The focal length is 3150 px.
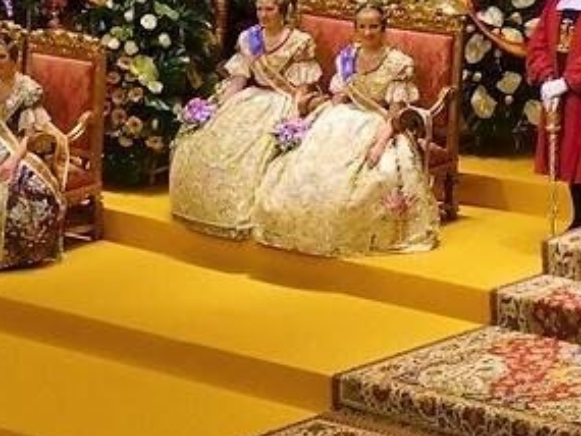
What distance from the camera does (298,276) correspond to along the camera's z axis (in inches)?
461

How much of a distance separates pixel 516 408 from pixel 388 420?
482 mm

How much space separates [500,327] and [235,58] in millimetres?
1728

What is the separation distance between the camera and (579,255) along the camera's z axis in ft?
37.0

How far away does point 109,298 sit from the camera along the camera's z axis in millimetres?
11592

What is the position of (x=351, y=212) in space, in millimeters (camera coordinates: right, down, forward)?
(223, -18, 11499)

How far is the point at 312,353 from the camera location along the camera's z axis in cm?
1088

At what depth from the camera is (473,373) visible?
10.6m

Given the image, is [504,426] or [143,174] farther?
[143,174]

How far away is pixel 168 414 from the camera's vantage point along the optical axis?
35.1 feet

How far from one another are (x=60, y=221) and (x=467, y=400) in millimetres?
2287

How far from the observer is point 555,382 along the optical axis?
10561 millimetres

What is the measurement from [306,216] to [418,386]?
1.26 meters

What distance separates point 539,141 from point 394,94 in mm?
821

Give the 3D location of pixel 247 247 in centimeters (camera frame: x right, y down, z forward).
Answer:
(-16, 11, 1188)

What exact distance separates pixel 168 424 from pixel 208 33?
2662mm

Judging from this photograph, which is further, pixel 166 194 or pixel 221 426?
pixel 166 194

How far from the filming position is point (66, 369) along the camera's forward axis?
11170 mm

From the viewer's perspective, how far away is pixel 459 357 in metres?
10.8

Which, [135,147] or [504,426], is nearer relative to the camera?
[504,426]

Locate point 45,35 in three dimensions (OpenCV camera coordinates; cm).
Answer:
(-96, -72, 1238)
